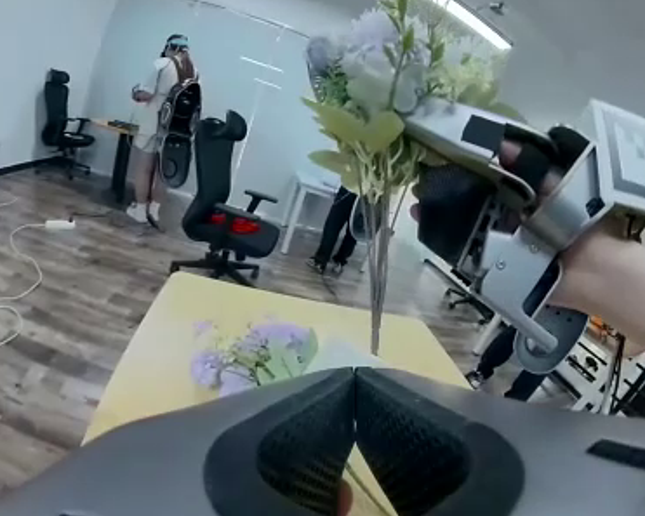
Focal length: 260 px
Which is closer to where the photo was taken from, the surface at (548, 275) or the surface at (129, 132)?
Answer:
surface at (548, 275)
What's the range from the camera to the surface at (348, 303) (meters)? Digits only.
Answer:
2.43
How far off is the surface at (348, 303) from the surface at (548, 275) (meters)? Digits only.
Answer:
2.34
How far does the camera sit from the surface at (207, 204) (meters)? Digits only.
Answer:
1.58
